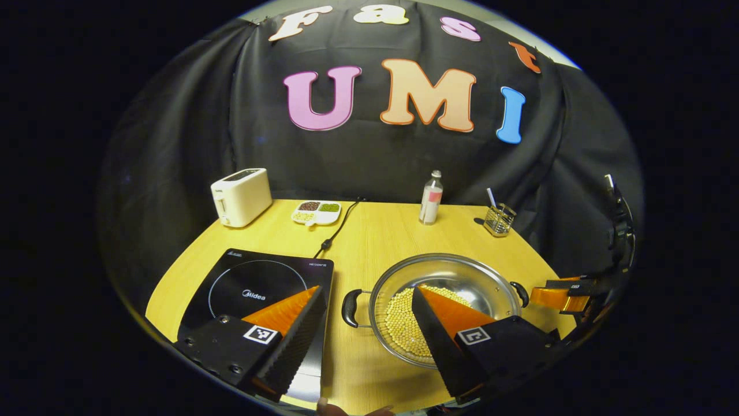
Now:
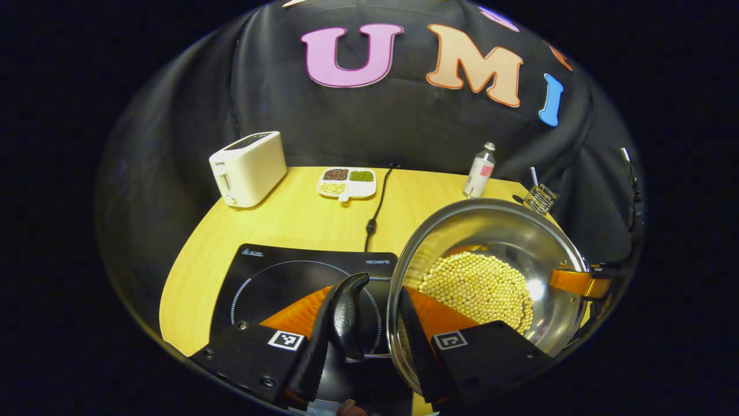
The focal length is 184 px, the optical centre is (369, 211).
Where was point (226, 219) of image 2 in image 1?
[220, 235]
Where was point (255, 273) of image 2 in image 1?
[231, 267]
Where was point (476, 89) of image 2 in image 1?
[426, 121]
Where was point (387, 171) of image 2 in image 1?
[352, 203]
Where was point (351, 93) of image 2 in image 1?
[323, 135]
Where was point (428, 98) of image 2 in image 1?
[384, 135]
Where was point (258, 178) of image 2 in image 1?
[247, 205]
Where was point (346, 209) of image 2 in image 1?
[311, 232]
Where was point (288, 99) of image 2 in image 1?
[275, 140]
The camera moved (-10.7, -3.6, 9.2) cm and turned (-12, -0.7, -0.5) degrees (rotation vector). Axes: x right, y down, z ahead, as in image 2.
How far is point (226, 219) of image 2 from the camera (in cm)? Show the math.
In image 1: (220, 235)
Lens distortion: too large to triangulate
Estimated depth ≈ 36.1 cm
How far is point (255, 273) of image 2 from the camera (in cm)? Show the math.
In image 1: (231, 267)
Lens distortion: too large to triangulate
Estimated depth ≈ 20.5 cm
